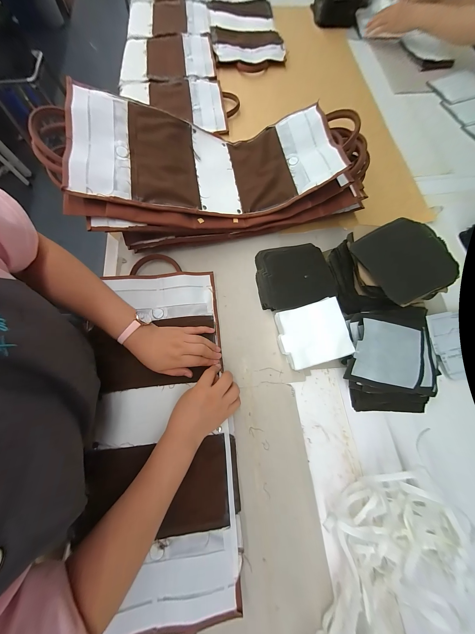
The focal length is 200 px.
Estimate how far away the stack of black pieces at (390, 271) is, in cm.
39.3
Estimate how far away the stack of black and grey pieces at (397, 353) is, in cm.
37.5
